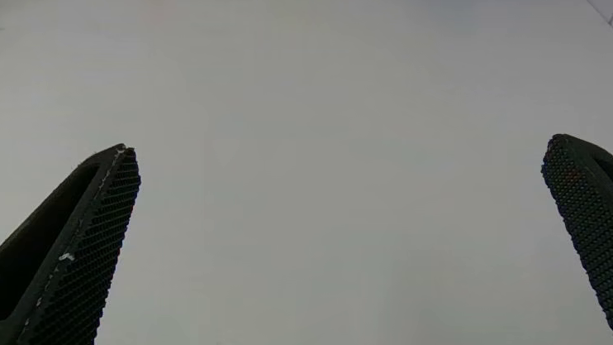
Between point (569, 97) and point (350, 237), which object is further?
point (569, 97)

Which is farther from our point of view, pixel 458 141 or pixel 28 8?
pixel 28 8

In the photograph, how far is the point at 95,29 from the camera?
0.445m

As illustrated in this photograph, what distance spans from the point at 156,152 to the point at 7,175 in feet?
0.285

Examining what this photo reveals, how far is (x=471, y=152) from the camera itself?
32.0cm

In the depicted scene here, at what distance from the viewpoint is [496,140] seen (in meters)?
0.329

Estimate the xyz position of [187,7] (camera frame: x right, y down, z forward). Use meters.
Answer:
(-0.104, -0.144, 0.471)

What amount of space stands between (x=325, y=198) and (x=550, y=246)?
116 millimetres

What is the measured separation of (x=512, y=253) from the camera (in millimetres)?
264

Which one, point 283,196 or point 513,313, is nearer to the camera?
point 513,313

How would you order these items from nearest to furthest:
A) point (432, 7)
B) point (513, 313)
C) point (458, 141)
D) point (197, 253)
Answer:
point (513, 313) < point (197, 253) < point (458, 141) < point (432, 7)

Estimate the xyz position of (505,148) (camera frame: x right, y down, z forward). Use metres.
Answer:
(0.119, -0.014, 0.323)

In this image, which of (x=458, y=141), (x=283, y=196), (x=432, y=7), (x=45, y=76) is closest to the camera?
(x=283, y=196)

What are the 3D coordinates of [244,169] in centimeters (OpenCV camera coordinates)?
(-3.6, -0.2, 31.4)

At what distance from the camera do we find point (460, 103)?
1.175 feet

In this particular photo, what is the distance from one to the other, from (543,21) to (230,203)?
31.0cm

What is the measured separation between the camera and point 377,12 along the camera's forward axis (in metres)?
0.456

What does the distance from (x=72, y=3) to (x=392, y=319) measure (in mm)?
411

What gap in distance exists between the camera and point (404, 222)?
281mm

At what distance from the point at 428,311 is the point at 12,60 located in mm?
358

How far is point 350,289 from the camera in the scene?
25.0cm

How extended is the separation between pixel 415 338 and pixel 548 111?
0.196m

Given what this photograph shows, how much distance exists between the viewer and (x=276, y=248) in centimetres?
26.9
